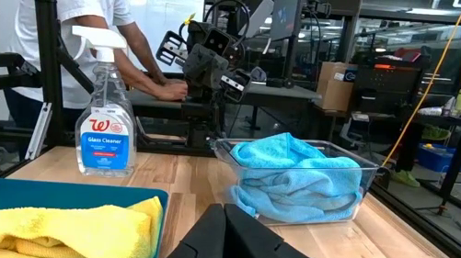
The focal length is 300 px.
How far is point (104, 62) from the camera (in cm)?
54.5
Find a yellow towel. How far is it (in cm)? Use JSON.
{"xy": [25, 242], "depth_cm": 26.6}
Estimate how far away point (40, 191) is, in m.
0.401
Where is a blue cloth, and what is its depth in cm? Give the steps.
Position in the image: (301, 189)
Edge pixels: (240, 178), (361, 178)
Span in the image = 361 − 240 = 121 px
True span ≈ 19.3 cm
Distance = focal length × true span / span in the image = 300 × 19.3 / 121 = 47.9 cm
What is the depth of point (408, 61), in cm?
231.0
